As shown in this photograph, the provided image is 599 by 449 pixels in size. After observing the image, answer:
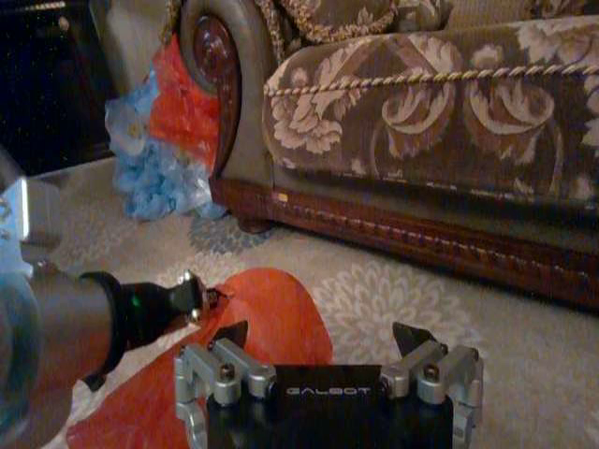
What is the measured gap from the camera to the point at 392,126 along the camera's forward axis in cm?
62.9

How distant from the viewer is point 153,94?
1.31 meters

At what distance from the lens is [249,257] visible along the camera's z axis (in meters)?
1.01

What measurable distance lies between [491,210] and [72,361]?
74.8 cm

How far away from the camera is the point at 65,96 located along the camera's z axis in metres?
1.69

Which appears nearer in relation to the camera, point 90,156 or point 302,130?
point 302,130

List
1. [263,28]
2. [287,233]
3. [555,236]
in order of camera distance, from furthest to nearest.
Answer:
[287,233] → [263,28] → [555,236]

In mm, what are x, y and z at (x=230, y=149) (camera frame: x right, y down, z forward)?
(-229, -192, 969)

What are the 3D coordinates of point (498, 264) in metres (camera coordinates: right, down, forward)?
(0.449, 0.060, 0.695)

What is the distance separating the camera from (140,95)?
4.330ft

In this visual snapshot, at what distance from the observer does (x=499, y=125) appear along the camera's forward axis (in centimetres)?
53.7

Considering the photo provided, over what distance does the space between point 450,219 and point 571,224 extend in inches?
8.74

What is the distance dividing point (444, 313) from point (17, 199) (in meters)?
0.81

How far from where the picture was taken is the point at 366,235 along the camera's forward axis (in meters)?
0.84

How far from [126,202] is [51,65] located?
0.93 meters

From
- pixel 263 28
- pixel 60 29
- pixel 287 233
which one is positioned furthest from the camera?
pixel 60 29

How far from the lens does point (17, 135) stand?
1671 mm

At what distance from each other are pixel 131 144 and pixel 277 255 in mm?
689

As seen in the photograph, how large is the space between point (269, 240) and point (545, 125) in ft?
2.57

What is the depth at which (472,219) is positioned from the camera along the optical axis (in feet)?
2.31

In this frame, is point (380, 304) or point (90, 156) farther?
point (90, 156)

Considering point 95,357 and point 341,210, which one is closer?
point 95,357

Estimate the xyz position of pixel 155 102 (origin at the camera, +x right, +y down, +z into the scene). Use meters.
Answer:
(-0.575, -0.373, 1.186)
